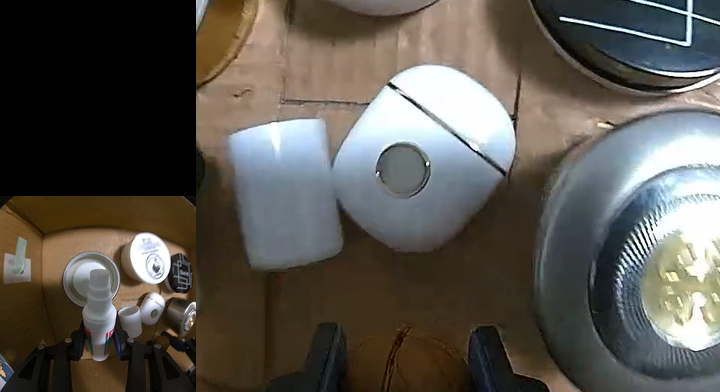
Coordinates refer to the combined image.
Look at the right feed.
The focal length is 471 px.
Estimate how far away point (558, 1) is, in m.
0.10
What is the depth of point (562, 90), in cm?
13.0
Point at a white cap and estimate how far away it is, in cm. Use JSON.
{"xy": [283, 193], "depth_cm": 12.7}
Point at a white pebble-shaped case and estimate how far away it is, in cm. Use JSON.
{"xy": [425, 177], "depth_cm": 12.4}
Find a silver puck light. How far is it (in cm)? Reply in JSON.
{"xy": [677, 263], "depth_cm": 7.7}
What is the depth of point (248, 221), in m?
0.13
